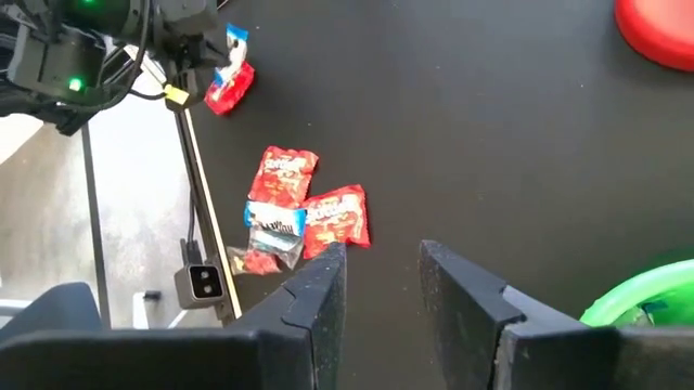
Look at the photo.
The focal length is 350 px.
<question>Should the gripper go up or down in the onboard camera view so it's aimed squarely at the green basket seen at x=640, y=296?</question>
<answer>Down.</answer>
<question>Is the green basket seen at x=640, y=296 leftwards compared to the claw? Return a boolean.</question>
<answer>False</answer>
<question>how far do I still have to push forward to be even with the green basket seen at x=640, y=296</question>
<answer>4.6 cm.</answer>
